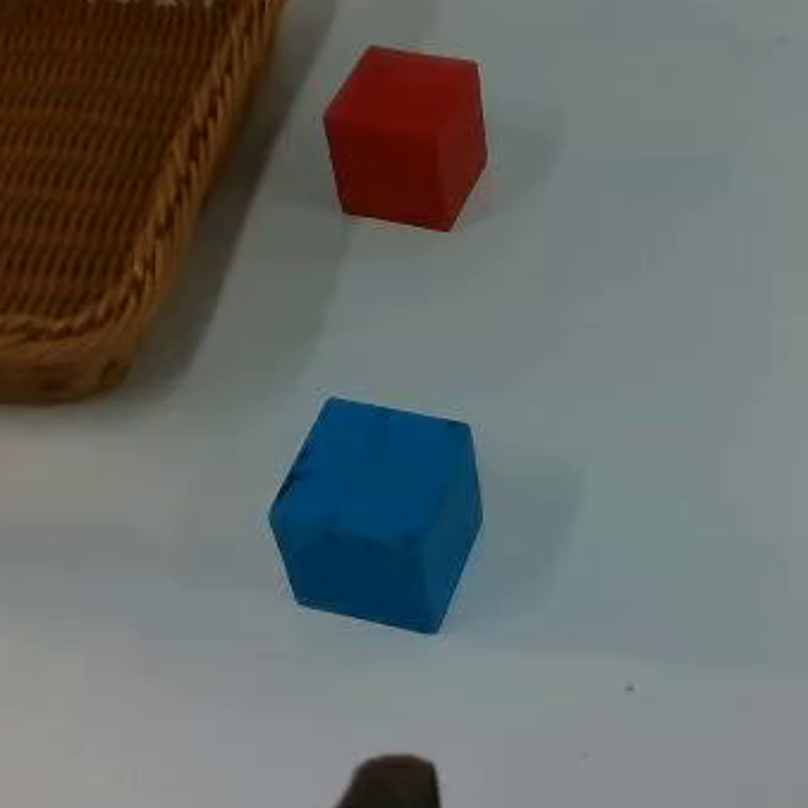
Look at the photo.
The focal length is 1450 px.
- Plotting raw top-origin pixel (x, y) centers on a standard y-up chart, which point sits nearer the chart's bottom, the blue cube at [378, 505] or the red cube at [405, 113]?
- The red cube
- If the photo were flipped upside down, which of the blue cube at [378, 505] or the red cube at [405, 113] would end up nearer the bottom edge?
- The red cube
